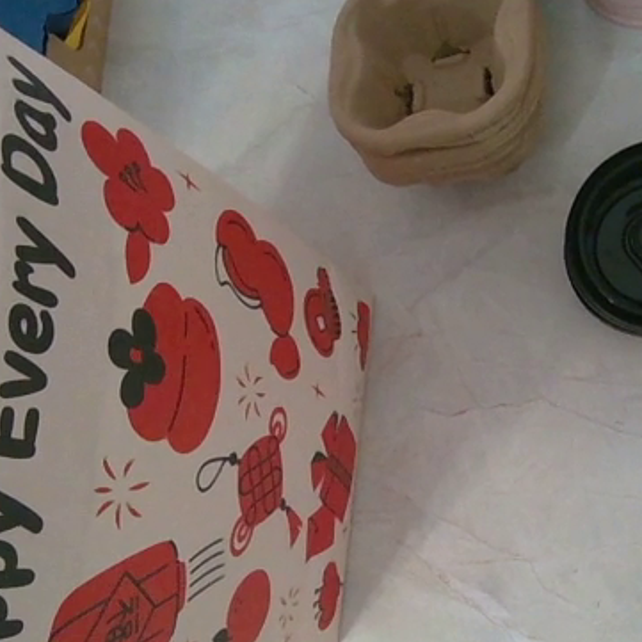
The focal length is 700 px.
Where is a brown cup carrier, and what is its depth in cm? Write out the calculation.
Pixel: (438, 73)
Opposite edges: (329, 87), (543, 87)
Span in pixels = 543 - 329 = 214 px
Real span ≈ 10.8 cm
Depth = focal length * real span / span in pixels = 700 * 10.8 / 214 = 35.3 cm
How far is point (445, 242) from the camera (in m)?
0.414
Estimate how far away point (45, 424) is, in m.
0.185
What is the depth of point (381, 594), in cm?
39.2
